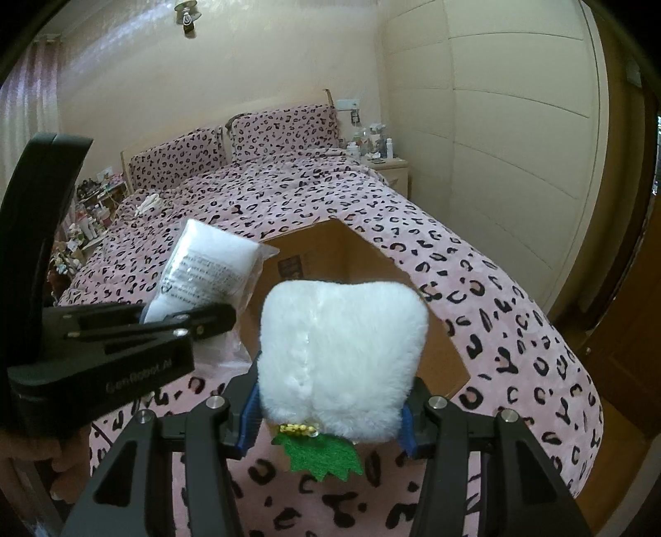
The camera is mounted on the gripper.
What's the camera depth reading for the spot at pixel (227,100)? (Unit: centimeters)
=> 130.3 centimeters
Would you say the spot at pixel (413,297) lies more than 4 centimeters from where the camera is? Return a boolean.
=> True
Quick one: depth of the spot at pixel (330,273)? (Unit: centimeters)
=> 34.1 centimeters
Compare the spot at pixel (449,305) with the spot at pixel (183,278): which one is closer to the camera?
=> The spot at pixel (183,278)
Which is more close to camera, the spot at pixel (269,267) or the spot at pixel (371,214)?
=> The spot at pixel (269,267)
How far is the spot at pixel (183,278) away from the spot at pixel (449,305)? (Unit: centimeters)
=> 38.4 centimeters
